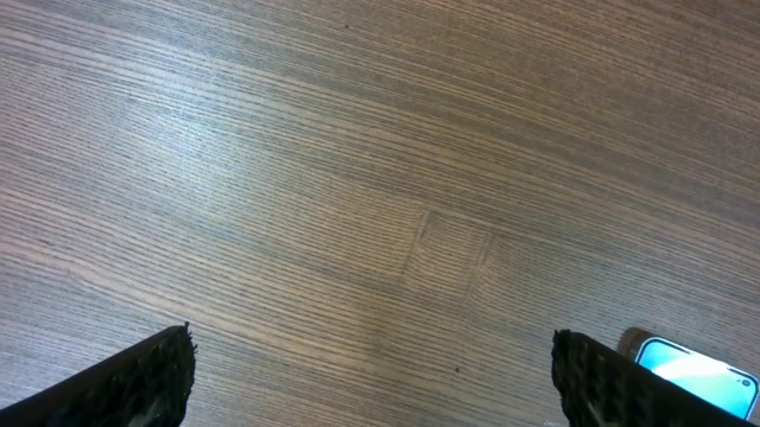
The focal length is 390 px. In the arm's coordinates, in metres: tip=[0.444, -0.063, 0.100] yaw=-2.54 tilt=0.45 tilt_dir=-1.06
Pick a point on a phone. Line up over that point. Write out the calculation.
Phone: at (703, 375)
Where the gripper would land: (369, 276)
Error right in the picture ~ 0.184 m
Error up in the picture ~ -0.052 m
Picture right, in the arm's axes = (cos(yaw), sin(yaw)) = (cos(-2.54), sin(-2.54)) = (-0.824, -0.566)
Picture up, in the arm's axes = (-sin(yaw), cos(yaw)) = (0.566, -0.824)
Move = error right * picture right + error up * picture up = 0.184 * (-0.824, -0.566) + (-0.052) * (0.566, -0.824) = (-0.181, -0.061) m
Goal = tip + move = (0.444, -0.063) + (-0.181, -0.061) = (0.263, -0.124) m
Length of the move = sqrt((-0.181)**2 + (-0.061)**2) = 0.191 m
Lined up to begin with (within 0.02 m)? 0.191 >= 0.02, so no
